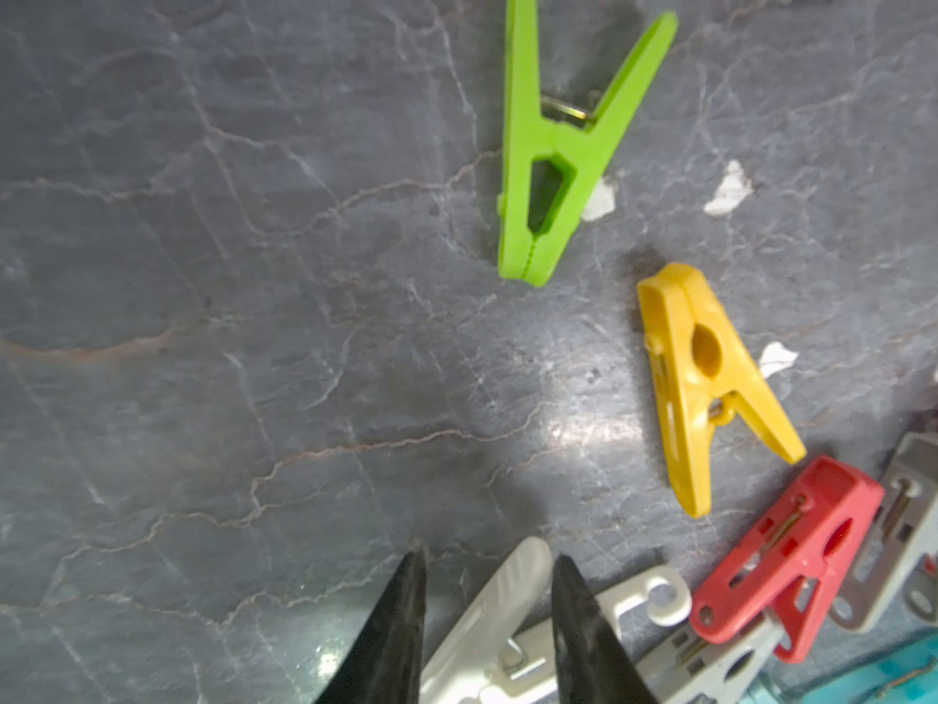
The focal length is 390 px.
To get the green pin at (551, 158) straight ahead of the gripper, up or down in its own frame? up
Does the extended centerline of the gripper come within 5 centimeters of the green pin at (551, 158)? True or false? False
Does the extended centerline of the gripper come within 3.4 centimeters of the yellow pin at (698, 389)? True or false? False
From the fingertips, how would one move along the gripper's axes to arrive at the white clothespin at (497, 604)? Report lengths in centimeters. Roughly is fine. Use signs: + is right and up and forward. 0, -1, 0
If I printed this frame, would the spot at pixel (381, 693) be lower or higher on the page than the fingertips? Lower
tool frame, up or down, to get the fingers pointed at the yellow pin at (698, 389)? up
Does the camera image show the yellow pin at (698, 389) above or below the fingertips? Above
